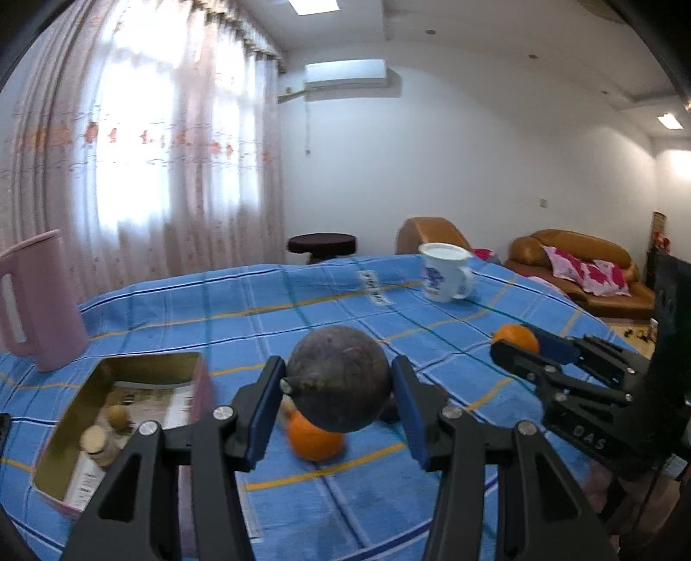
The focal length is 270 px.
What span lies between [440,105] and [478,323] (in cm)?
262.3

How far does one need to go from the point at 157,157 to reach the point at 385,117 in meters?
2.063

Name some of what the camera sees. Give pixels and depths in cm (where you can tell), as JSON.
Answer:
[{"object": "blue checked tablecloth", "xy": [432, 345], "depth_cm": 33.4}, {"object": "orange", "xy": [313, 438], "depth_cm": 17.5}, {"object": "dark stool", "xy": [322, 246], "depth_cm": 211.7}, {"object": "open pink box", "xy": [130, 414], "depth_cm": 19.6}, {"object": "white mug", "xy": [445, 272], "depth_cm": 45.5}, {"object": "pink jug", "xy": [39, 302]}]

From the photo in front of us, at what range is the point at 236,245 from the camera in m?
1.876

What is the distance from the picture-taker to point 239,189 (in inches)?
73.61

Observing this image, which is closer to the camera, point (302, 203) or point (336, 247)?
point (336, 247)

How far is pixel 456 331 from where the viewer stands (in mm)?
368

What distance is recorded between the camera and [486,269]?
1.672 ft

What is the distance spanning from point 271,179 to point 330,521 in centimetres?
252.3

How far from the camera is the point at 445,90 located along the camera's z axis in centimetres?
190.3

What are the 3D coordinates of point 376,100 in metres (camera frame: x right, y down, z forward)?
(0.377, -1.926, 2.069)

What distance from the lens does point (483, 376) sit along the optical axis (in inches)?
10.35

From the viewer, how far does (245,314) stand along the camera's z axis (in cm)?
42.9

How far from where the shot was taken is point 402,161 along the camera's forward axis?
226.8 cm

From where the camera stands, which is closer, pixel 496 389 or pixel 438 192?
pixel 496 389

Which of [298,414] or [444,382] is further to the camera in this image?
[444,382]

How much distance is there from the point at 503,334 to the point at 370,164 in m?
2.536

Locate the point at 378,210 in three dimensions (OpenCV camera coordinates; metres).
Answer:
(0.394, -0.831, 2.473)
